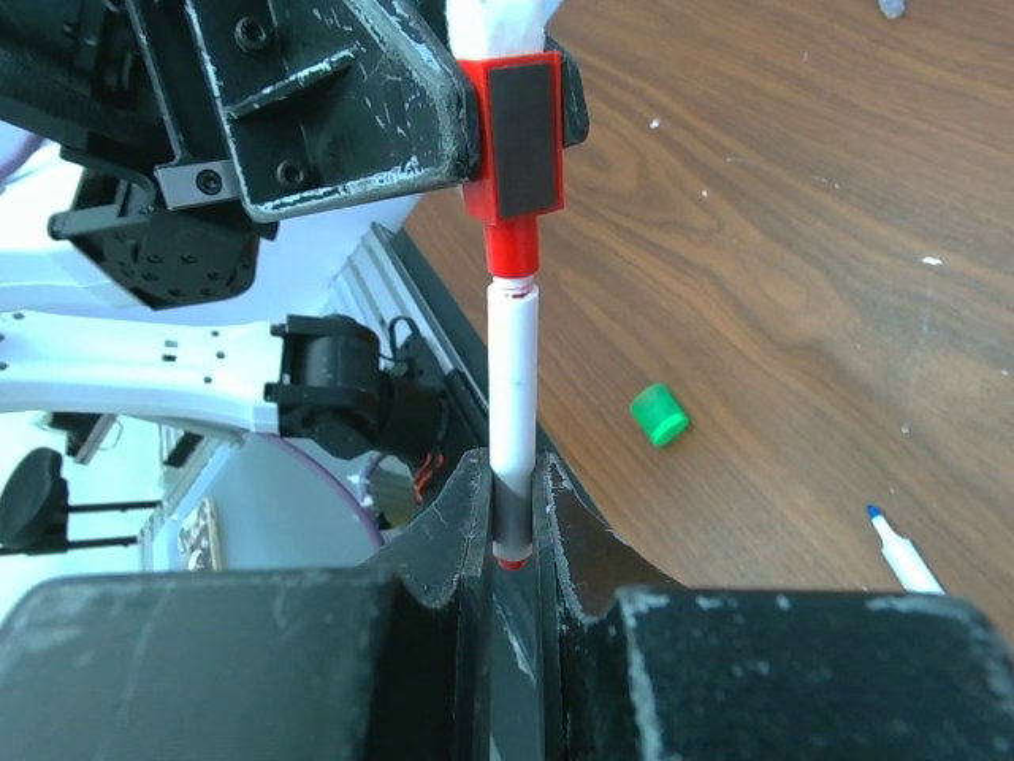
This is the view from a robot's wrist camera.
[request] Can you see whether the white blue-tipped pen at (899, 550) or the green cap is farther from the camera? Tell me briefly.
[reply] The green cap, by depth.
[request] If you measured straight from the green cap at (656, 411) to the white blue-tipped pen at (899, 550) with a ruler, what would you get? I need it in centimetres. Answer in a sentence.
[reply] My estimate is 14 cm.
